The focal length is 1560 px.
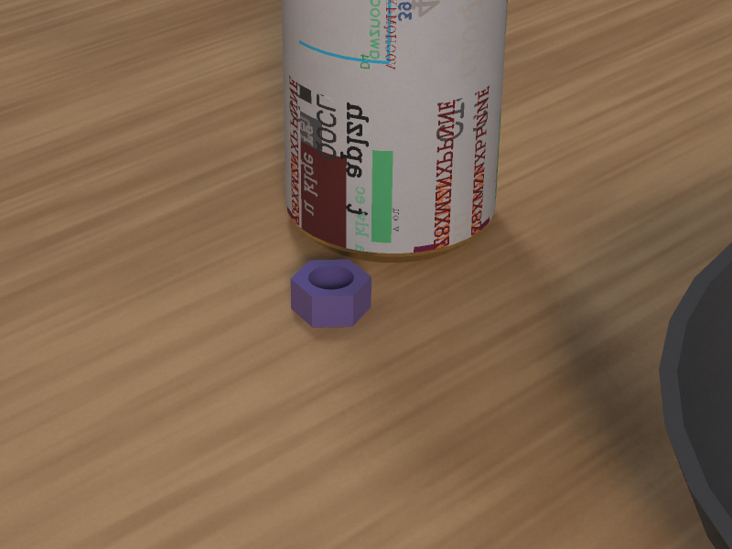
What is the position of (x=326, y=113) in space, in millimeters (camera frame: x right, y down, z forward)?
(-9, -37, 359)

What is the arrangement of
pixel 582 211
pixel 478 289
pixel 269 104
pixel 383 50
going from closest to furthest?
pixel 383 50 < pixel 478 289 < pixel 582 211 < pixel 269 104

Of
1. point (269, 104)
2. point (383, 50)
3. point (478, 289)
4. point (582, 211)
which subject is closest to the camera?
point (383, 50)

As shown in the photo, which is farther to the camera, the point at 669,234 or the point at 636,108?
the point at 636,108

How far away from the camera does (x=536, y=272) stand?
1.231 feet

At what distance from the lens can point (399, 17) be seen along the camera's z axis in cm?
34.1

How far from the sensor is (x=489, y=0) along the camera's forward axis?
0.350 meters

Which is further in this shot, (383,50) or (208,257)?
(208,257)

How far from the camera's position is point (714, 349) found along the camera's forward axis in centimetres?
28.0

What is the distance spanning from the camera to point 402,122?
0.354 metres

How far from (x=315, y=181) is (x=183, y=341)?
2.06 inches

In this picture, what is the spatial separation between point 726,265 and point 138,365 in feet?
0.424

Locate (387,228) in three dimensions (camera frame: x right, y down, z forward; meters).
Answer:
(0.005, -0.011, 0.369)

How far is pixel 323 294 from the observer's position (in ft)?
1.146

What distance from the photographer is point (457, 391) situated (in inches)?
13.09

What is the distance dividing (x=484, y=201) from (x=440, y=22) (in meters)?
0.053

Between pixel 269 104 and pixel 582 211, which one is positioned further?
pixel 269 104

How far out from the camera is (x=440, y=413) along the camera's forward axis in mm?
326

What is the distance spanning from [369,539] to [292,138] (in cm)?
11.8

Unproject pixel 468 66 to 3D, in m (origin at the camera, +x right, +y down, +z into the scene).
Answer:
(0.023, -0.047, 0.354)

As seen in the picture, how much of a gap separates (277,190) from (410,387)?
9.5cm

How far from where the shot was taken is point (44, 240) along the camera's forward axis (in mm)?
386

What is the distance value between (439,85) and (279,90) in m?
0.121
